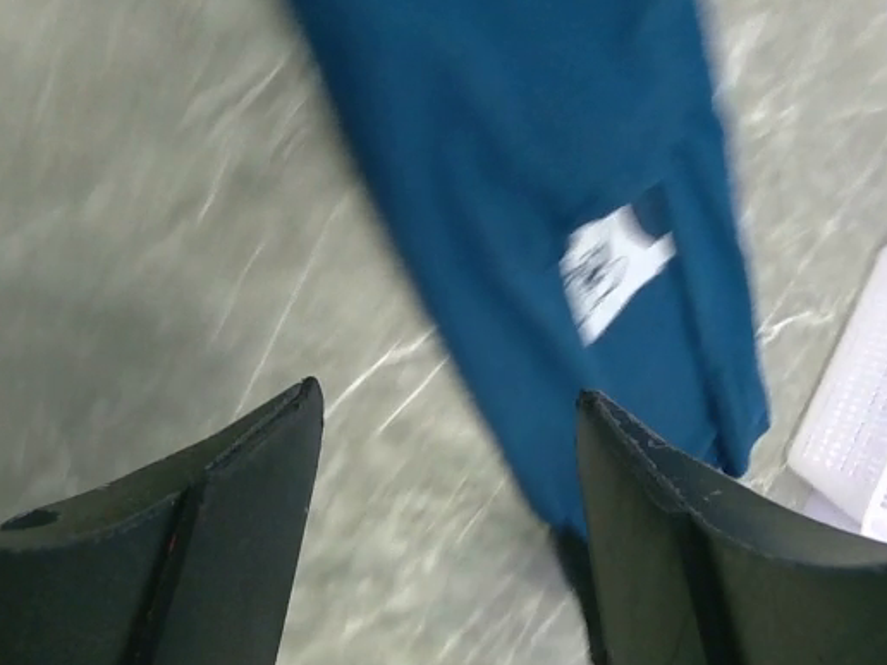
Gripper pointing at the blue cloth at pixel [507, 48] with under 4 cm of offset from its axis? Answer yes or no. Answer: Yes.
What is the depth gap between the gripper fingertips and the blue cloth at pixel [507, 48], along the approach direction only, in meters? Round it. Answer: 0.19
